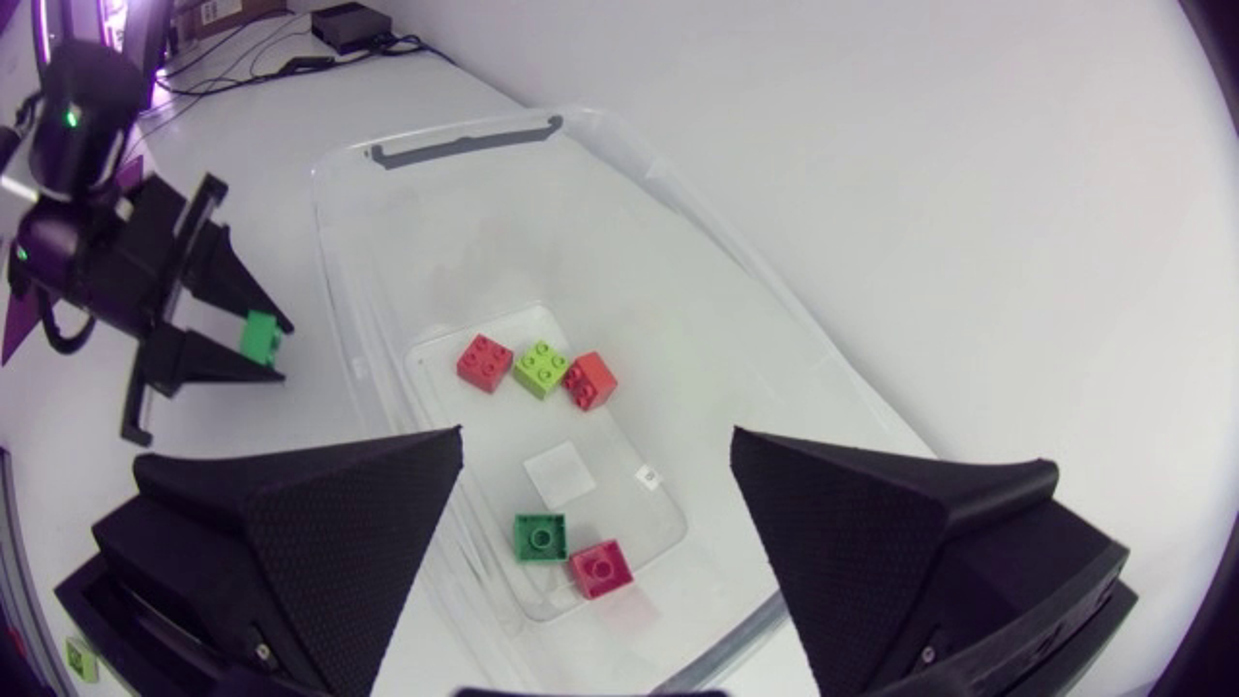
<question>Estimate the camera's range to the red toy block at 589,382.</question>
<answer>In camera coordinates, the red toy block at 589,382 has a depth of 0.313 m.</answer>
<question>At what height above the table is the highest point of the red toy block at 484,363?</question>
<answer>Measured up from the table, the highest point of the red toy block at 484,363 is at 0.026 m.</answer>
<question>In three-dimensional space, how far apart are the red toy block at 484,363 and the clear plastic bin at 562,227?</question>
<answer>The direct distance between the red toy block at 484,363 and the clear plastic bin at 562,227 works out to 0.113 m.</answer>
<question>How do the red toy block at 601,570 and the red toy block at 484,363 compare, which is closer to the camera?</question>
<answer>Of the red toy block at 601,570 and the red toy block at 484,363, the lower depth value goes to the red toy block at 601,570.</answer>
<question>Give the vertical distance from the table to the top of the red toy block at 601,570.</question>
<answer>The top of the red toy block at 601,570 is 0.026 m above the table.</answer>
